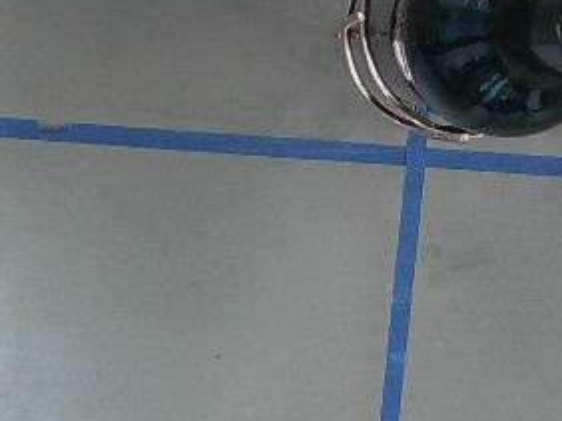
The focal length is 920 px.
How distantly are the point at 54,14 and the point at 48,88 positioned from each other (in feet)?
0.119

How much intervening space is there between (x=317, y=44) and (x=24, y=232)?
17.6 cm

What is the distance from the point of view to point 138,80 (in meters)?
0.460

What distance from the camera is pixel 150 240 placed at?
0.469 m

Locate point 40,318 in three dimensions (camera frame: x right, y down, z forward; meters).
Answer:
(-0.124, 0.055, 0.472)

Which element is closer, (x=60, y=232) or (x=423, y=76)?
(x=423, y=76)

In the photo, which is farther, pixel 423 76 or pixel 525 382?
pixel 525 382

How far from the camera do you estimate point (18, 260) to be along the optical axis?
0.468 meters

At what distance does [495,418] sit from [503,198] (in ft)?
0.380

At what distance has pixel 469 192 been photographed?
470mm

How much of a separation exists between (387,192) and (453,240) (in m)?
0.042

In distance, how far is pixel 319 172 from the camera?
18.39 inches

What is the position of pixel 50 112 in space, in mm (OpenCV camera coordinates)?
(-115, -49, 460)

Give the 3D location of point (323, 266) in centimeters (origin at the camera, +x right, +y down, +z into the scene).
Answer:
(2.2, 2.9, 47.3)

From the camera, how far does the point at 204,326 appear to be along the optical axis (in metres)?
0.474

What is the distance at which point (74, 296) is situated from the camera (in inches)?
18.53

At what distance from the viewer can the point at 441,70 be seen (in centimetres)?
30.0

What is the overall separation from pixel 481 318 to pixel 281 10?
18.7 cm

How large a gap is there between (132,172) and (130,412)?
0.125 metres

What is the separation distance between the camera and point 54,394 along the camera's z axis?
0.476m

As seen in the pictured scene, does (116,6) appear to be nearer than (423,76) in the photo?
No
